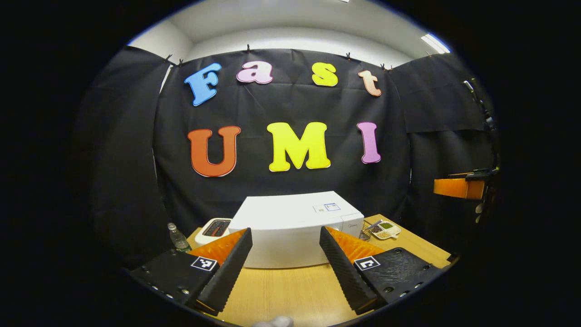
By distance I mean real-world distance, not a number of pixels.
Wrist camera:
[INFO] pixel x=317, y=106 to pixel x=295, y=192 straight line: 57.3 centimeters
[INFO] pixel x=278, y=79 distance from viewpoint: 71.6 centimeters
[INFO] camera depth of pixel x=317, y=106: 77.2 centimeters
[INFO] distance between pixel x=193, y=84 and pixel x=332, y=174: 105.8 centimeters
